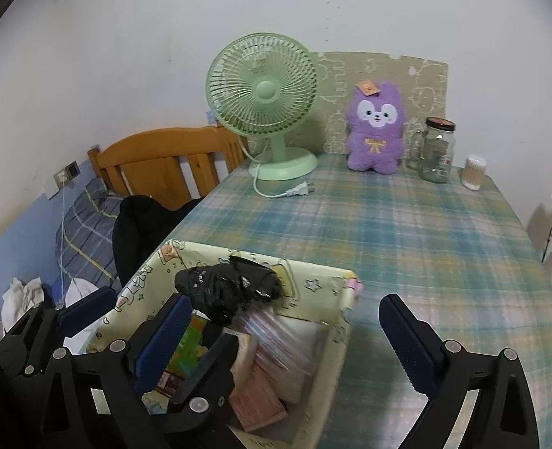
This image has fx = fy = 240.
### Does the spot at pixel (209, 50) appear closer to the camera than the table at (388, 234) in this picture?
no

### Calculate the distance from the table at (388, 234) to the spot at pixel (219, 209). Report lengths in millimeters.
317

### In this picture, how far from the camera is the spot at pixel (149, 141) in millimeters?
762

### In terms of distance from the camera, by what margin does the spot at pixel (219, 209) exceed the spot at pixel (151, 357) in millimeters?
394

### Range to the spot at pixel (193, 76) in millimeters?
588

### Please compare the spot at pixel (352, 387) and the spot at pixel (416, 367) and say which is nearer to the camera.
spot at pixel (416, 367)

